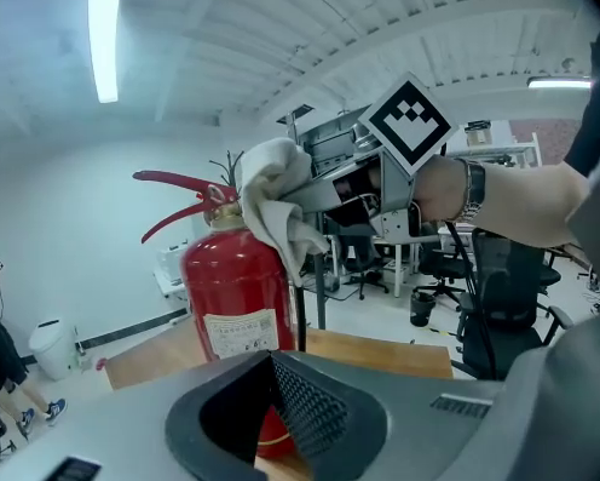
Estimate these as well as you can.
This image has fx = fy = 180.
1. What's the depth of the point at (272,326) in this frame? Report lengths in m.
0.178
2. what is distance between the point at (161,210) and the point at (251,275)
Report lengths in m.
2.465
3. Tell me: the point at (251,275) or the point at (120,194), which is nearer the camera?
point at (251,275)
